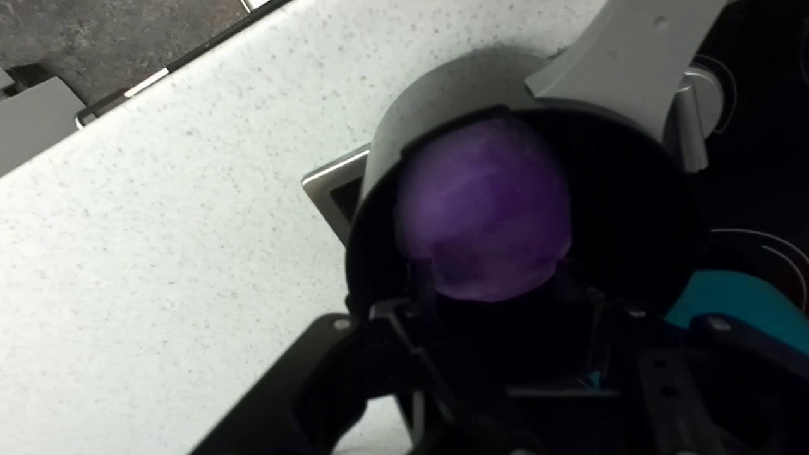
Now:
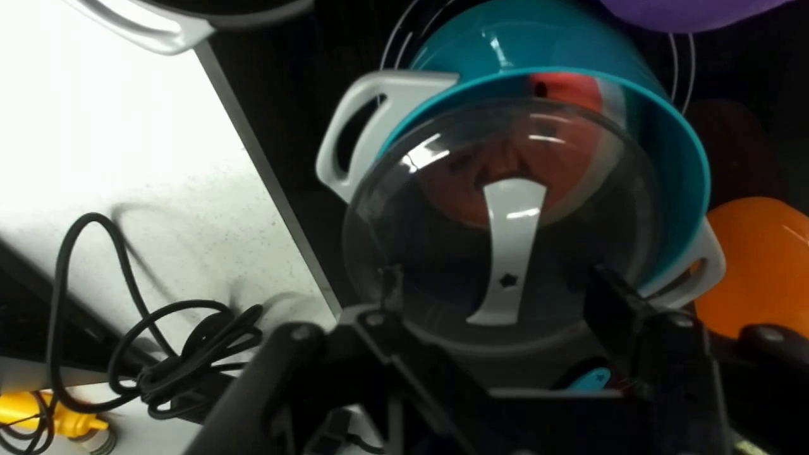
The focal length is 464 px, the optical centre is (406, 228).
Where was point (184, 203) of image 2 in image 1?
[392, 438]
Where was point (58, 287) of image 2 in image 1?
out of view
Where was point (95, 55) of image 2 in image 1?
hidden
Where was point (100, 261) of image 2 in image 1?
out of view
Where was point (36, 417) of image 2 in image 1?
out of view
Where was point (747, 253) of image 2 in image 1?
out of view
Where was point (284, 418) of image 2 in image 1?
on the gripper
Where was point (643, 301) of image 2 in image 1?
on the gripper
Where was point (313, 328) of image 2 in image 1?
on the gripper
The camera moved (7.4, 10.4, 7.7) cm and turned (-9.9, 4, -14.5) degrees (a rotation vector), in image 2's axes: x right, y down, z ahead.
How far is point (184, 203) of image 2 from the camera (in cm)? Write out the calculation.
Match in image 1: (392, 438)
Lens distortion: small
Without the rotation = (392, 438) rotated by (9.9, -4, 14.5) degrees = (322, 336)
Parallax in x = 322 - 184 = 138 px
Pixels from centre = 322 - 406 = -84 px
Depth = (focal length * move right - pixels from centre * move ahead) / parallax = (464 * 7.4 - (-84) * 7.7) / 138 = (3433.6 - (-646.8)) / 138 = 4080.4 / 138 = 29.6 cm
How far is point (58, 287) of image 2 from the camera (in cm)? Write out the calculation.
Match in image 1: out of view, so can't triangulate
Depth by eye: about 25.5 cm
